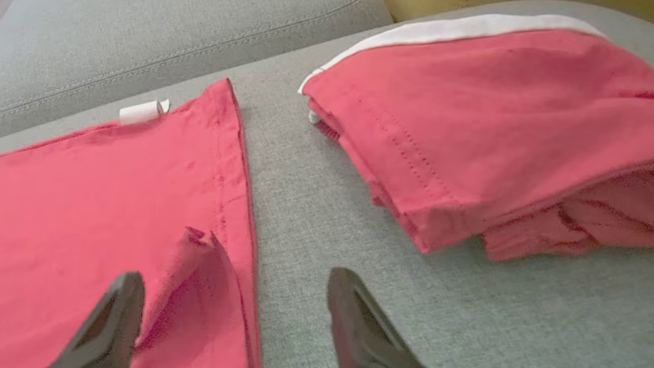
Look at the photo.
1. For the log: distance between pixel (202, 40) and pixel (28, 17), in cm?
~29.7 cm.
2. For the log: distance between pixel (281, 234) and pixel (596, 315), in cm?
~12.0 cm.
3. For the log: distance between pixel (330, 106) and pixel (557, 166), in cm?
~9.1 cm.
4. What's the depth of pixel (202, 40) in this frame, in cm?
~50.1 cm.
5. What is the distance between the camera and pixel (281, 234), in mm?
~207 mm.
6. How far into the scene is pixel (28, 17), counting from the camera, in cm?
~59.0 cm.
